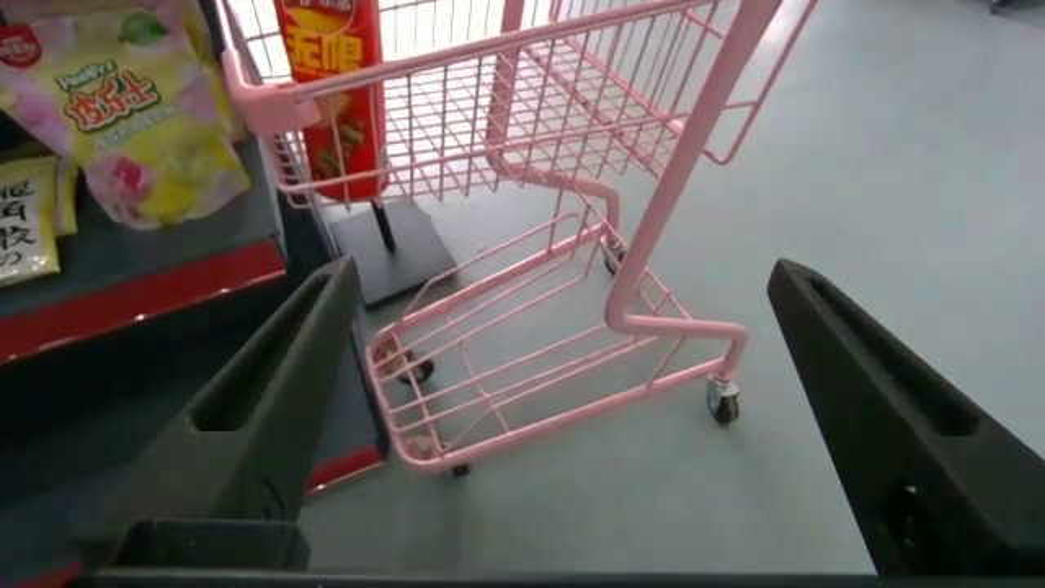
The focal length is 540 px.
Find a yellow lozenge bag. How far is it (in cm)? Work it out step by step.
Location: (106, 90)
Opposite edges: (45, 144), (206, 81)
Size in the image = √((206 - 45)² + (144 - 81)²) = 173 px
True size ≈ 15.8 cm
Distance from the camera = focal length × true size / size in the image = 540 × 15.8 / 173 = 49.3 cm
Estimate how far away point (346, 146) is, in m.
0.408
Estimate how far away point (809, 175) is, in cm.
148.3
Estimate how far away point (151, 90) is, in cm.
51.3
